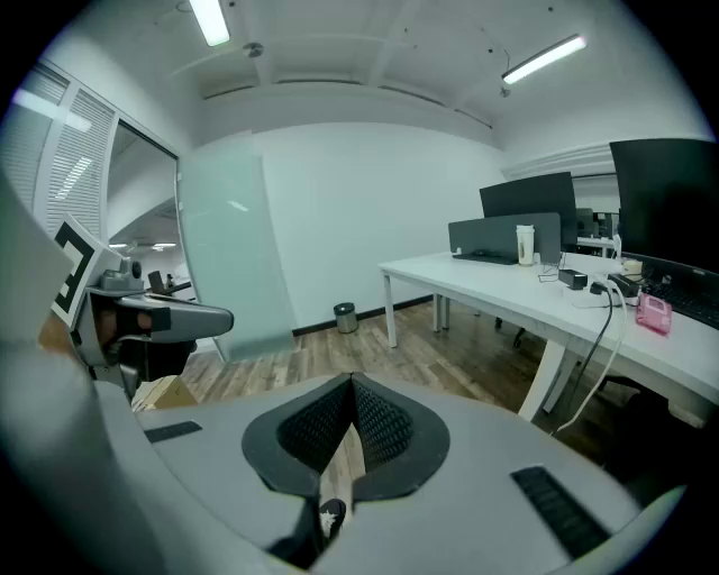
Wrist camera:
How far from the camera would you say the point at (294, 208) is?
(A) 1.68m
(B) 15.11m
(C) 3.50m
(D) 7.27m
A
How far from the camera would you say the point at (270, 374) is?
(A) 1.33m
(B) 0.14m
(C) 0.29m
(D) 0.62m
A
How far from the camera would you say the point at (270, 249) is?
(A) 0.85m
(B) 1.57m
(C) 0.25m
(D) 0.46m
B
How far from the camera would you say the point at (246, 285) is?
(A) 0.79m
(B) 2.88m
(C) 1.51m
C
How far from the camera would you say the point at (353, 266) is?
(A) 3.47m
(B) 1.94m
B
How far from the camera would you say the point at (262, 158) is?
(A) 0.80m
(B) 2.74m
(C) 1.48m
C
